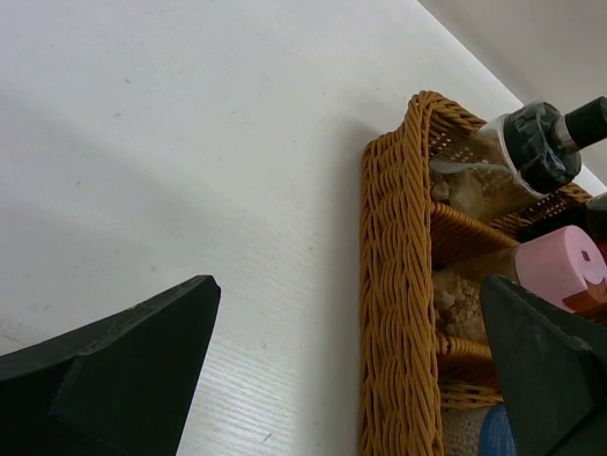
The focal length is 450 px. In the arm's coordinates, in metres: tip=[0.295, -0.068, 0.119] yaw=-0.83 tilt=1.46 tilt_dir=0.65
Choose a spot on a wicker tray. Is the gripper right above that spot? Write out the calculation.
Wicker tray: pixel (420, 373)
Going straight down, the gripper lands at: (215, 358)
Gap right in the image ≈ 0.080 m
Gap up in the image ≈ -0.007 m
Image right, in the arm's axes = (cos(yaw), sin(yaw)) = (cos(-0.83), sin(-0.83)) = (0.675, -0.738)
Image up, in the arm's axes = (-sin(yaw), cos(yaw)) = (0.738, 0.675)
Move = gap right × image right + gap up × image up = 0.080 × (0.675, -0.738) + (-0.007) × (0.738, 0.675) = (0.049, -0.064) m
Target = tip + move = (0.295, -0.068) + (0.049, -0.064) = (0.344, -0.132) m
Distance to move = √(0.049² + (-0.064)²) = 0.081 m
Lined up (within 0.02 m)? 0.081 ≥ 0.02, so no
